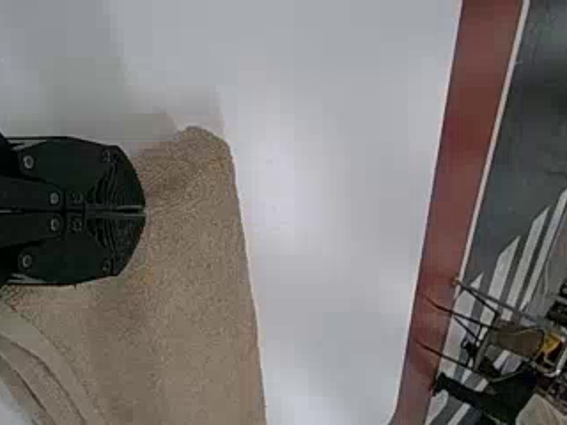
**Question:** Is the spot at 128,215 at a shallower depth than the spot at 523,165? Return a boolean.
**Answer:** True

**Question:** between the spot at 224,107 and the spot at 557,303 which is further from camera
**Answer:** The spot at 557,303

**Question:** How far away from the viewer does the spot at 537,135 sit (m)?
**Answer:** 3.53 meters

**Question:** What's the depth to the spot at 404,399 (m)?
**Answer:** 3.68 meters

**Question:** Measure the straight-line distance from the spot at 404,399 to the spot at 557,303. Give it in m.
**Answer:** 5.17 meters

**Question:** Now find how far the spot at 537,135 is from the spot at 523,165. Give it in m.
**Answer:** 0.30 meters

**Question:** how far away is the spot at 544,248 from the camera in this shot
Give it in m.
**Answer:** 5.39 meters

